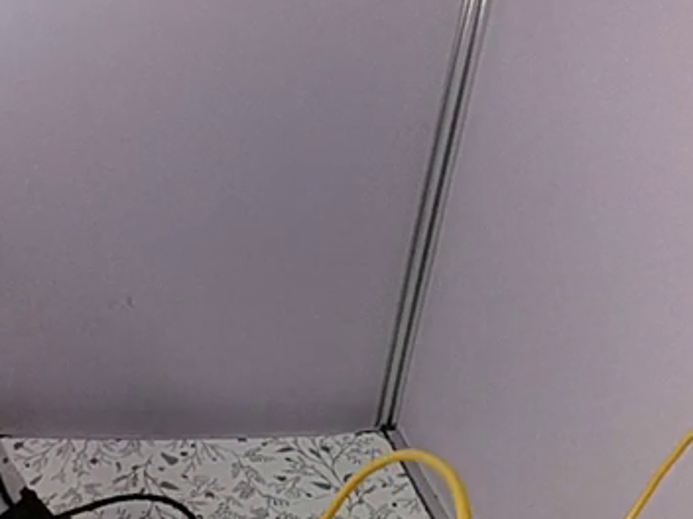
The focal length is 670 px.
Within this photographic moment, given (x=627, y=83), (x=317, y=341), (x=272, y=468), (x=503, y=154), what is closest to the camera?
(x=627, y=83)

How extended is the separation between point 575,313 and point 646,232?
0.450 ft

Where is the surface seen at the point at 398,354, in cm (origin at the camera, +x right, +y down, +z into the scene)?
(8.6, 15.9, 110.9)

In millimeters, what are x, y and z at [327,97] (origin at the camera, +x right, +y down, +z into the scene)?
(-29, -226, 924)

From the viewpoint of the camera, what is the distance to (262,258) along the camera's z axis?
0.99 meters

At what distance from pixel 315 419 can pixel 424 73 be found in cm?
59.5

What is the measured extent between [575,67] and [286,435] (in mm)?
744

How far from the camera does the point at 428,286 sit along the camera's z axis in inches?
41.19

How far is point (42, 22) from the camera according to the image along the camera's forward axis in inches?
30.85

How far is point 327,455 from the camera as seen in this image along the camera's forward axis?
1.02 m

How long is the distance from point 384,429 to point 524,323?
45.2cm

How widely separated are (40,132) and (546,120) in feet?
2.15

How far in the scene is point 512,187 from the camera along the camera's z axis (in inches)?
32.15

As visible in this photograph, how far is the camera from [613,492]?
602 millimetres

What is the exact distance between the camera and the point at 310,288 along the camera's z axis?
40.57 inches

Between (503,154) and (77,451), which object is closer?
(503,154)

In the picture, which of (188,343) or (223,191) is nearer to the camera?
(223,191)

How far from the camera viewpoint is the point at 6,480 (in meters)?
0.57

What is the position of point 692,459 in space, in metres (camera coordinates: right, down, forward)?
(0.292, 0.174, 0.504)

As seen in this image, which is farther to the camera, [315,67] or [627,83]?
[315,67]

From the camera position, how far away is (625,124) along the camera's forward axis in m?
0.62

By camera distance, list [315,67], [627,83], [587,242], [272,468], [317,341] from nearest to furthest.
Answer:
1. [627,83]
2. [587,242]
3. [315,67]
4. [272,468]
5. [317,341]

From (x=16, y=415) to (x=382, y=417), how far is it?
0.62m
